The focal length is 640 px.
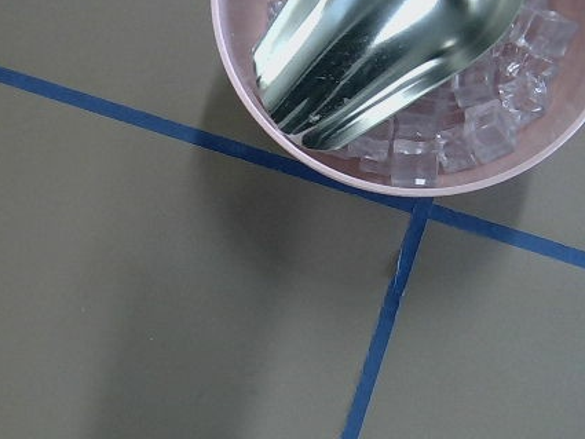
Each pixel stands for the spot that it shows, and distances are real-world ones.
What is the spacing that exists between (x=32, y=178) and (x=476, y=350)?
0.973 ft

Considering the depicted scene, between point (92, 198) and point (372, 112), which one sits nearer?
point (372, 112)

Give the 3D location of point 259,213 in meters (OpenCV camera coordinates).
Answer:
(-0.021, -0.003, 0.397)

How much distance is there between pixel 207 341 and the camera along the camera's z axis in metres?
0.387

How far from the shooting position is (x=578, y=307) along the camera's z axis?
0.389 metres

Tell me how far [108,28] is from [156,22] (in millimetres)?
31

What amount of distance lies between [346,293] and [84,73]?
21.8 centimetres

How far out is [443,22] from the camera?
0.328 m

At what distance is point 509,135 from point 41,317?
29.5 centimetres

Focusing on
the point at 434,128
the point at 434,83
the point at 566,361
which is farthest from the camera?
the point at 566,361

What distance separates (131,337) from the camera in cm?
38.8

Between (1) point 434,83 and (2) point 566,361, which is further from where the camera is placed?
(2) point 566,361

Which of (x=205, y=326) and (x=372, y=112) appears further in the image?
(x=205, y=326)

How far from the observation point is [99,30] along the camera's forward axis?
0.414 m

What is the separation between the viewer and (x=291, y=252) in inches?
15.52

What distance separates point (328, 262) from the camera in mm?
393

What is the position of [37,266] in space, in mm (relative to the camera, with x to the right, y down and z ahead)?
(-159, 29, 394)

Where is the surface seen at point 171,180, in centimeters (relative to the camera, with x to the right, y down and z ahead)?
(-7.6, -2.4, 40.1)

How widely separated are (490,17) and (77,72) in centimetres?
25.2

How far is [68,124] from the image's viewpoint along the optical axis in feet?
1.331

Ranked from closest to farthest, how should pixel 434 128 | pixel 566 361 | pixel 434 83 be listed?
pixel 434 83
pixel 434 128
pixel 566 361

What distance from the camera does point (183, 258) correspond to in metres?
0.394

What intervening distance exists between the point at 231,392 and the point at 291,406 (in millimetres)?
37
